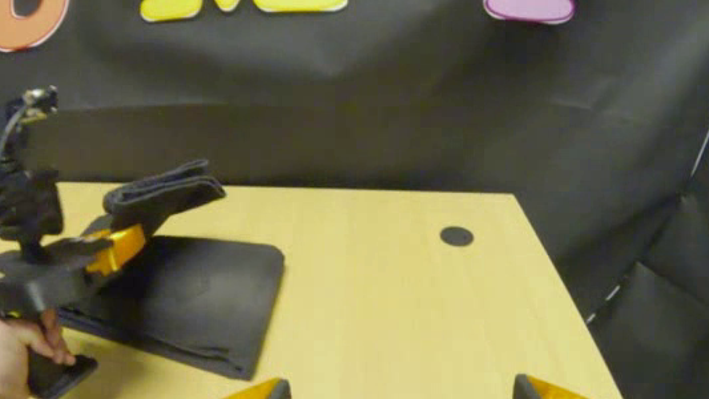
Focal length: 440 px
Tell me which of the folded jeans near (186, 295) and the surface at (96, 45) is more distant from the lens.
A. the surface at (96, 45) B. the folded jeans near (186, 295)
A. the surface at (96, 45)
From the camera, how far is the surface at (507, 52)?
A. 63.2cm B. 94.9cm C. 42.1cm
A. 63.2cm
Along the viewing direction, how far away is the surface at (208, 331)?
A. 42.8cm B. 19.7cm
A. 42.8cm
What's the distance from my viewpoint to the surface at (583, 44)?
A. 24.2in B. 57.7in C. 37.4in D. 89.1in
A. 24.2in
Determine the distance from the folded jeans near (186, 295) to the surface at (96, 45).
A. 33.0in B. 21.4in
B. 21.4in
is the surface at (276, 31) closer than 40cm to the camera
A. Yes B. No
B. No
